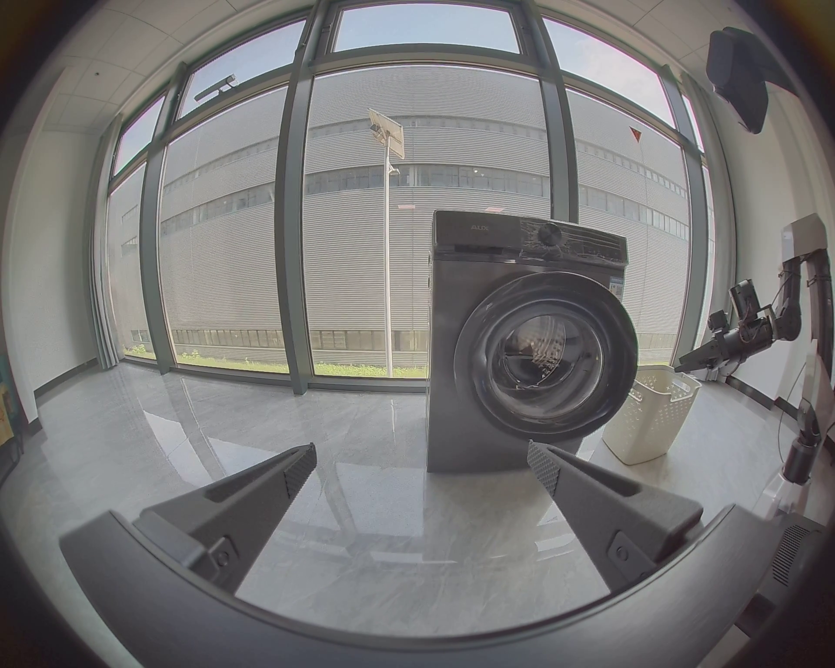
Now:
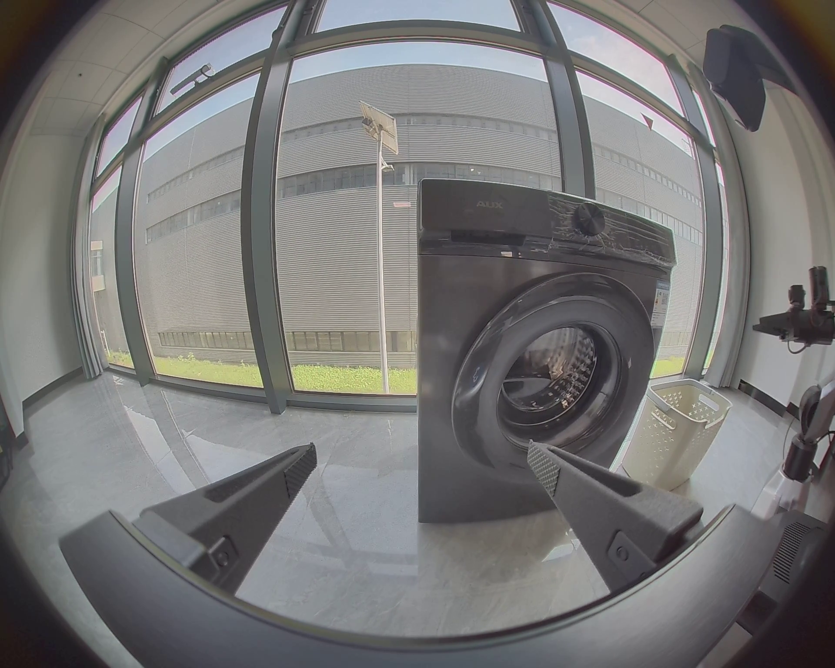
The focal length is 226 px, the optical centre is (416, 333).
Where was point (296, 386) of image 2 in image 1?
[316, 371]
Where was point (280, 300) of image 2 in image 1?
[305, 294]
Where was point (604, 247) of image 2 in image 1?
[561, 253]
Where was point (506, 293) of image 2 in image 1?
[490, 285]
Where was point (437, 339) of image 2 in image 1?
[444, 316]
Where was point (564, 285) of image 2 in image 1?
[531, 280]
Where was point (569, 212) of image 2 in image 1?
[535, 230]
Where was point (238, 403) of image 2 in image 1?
[261, 386]
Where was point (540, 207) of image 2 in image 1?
[514, 228]
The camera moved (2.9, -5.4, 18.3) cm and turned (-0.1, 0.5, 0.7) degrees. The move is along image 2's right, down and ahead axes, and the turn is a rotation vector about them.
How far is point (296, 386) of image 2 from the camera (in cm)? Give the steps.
Same point in image 1: (316, 371)
Lens distortion: too large to triangulate
Depth ≈ 114.3 cm
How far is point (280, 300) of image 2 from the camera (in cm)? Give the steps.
Same point in image 1: (305, 294)
Lens distortion: too large to triangulate
Depth ≈ 101.0 cm
